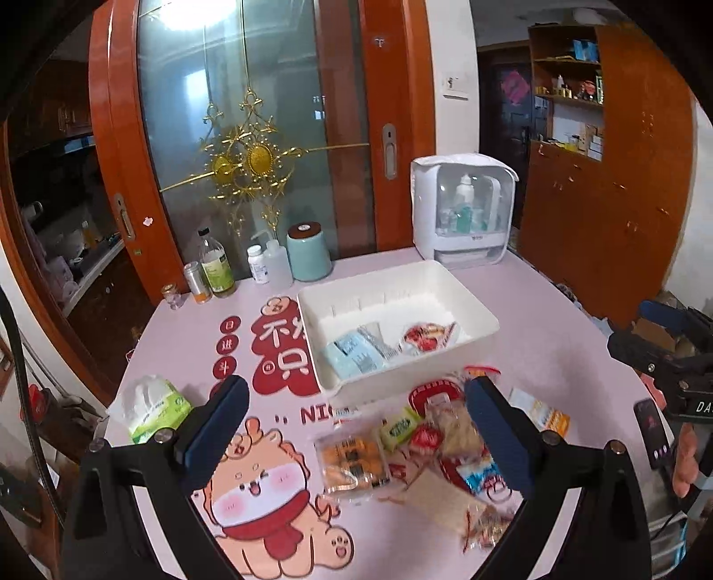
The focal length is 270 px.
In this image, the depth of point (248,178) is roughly 63 centimeters.
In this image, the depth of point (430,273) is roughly 60 centimeters.
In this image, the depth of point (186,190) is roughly 60 centimeters.
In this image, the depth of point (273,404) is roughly 43 centimeters.
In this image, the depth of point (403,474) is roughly 32 centimeters.
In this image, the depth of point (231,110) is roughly 52 centimeters.
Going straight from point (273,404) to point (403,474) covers 24 centimeters.
